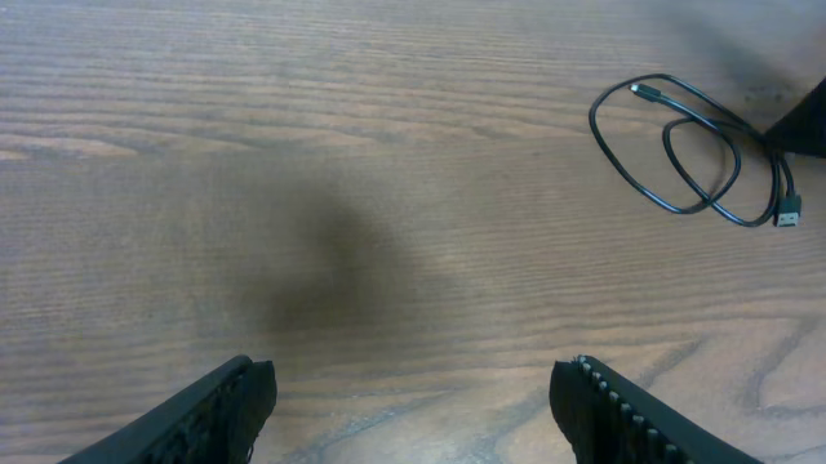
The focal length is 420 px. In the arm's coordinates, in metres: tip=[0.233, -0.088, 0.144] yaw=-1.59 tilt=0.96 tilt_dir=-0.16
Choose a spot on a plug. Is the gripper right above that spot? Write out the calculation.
Plug: pixel (787, 217)
Going straight down, the gripper lands at: (358, 422)
Error right in the image ~ 0.350 m
Error up in the image ~ 0.165 m
Image right, in the arm's axes = (cos(yaw), sin(yaw)) = (cos(-1.59), sin(-1.59)) = (-0.019, -1.000)
Image up, in the arm's axes = (-sin(yaw), cos(yaw)) = (1.000, -0.019)
Move = error right * image right + error up * image up = 0.350 * (-0.019, -1.000) + 0.165 * (1.000, -0.019) = (0.158, -0.353) m
New position = tip + move = (0.233, -0.088) + (0.158, -0.353) = (0.391, -0.441) m
Distance to move = sqrt(0.158**2 + (-0.353)**2) = 0.387 m
Lined up (within 0.02 m)? 0.387 >= 0.02, so no
